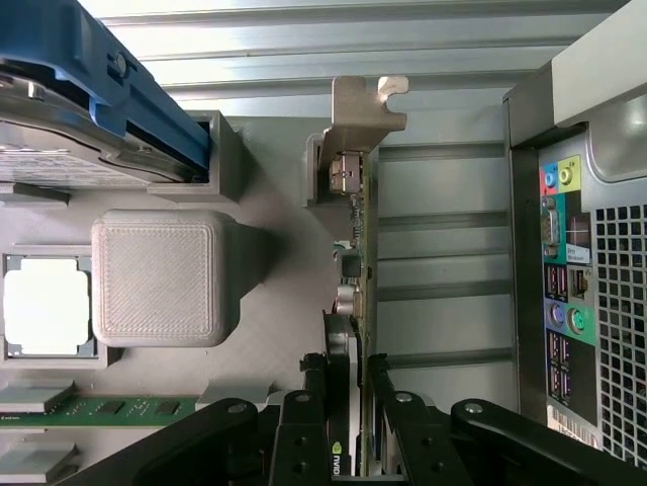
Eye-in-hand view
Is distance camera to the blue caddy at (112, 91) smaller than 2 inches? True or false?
false
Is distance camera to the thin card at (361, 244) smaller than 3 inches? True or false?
false
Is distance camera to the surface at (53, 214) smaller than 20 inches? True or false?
true
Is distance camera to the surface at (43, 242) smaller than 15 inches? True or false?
true
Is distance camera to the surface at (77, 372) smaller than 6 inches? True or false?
false
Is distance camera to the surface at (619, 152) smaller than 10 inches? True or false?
true
